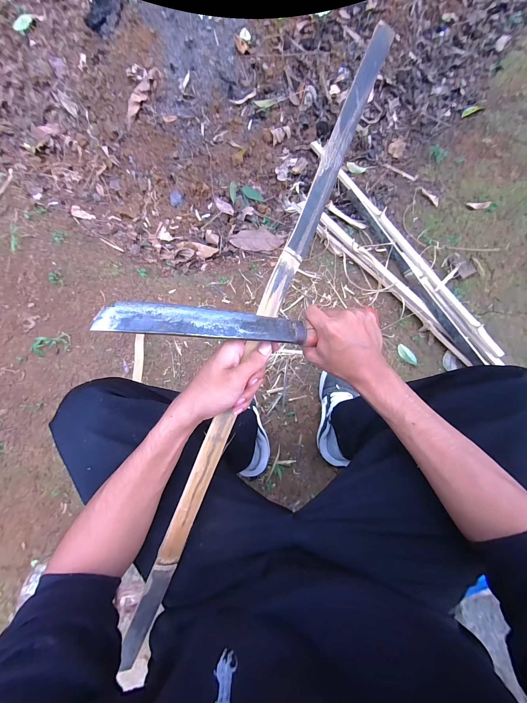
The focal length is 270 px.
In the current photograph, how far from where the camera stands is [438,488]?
1.048ft

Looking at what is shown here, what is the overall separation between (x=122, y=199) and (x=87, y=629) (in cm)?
120.6

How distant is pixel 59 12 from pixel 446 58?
163.9 centimetres

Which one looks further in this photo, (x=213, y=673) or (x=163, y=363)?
(x=163, y=363)

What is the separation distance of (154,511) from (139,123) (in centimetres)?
125.0

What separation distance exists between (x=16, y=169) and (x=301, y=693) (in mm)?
1607

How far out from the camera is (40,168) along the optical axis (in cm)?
107.6

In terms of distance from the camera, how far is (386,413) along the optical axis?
0.33 metres

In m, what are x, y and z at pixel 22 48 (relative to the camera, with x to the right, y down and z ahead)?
(-1.011, -1.268, 1.148)

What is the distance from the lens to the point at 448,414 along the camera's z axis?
36.2 centimetres

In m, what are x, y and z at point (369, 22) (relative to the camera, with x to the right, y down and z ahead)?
(0.400, -1.237, 1.031)

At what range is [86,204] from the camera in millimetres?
1052

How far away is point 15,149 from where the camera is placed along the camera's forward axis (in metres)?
1.07

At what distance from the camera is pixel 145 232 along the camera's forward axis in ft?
3.29

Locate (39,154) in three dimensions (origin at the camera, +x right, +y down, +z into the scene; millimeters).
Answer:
(-881, -776, 1077)

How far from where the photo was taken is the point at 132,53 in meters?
1.01

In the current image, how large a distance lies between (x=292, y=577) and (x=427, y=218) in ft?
3.32

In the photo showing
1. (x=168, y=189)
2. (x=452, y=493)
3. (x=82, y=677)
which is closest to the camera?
(x=82, y=677)

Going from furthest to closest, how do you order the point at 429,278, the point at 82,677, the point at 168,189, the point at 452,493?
the point at 168,189, the point at 429,278, the point at 452,493, the point at 82,677

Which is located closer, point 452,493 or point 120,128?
point 452,493

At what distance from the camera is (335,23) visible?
1.04m

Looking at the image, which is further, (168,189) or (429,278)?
(168,189)

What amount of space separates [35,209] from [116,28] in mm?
747
